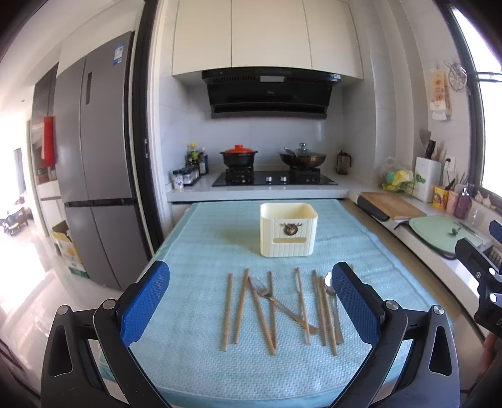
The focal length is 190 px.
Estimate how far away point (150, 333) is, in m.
0.293
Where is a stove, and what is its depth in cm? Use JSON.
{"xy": [243, 176], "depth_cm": 122.4}
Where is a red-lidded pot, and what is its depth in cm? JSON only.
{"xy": [239, 156], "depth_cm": 117.3}
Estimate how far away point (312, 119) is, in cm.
138.2
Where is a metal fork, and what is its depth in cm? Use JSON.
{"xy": [260, 288], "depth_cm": 43.4}
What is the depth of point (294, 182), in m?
1.133
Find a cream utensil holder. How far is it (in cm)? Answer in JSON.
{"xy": [288, 225], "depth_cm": 51.2}
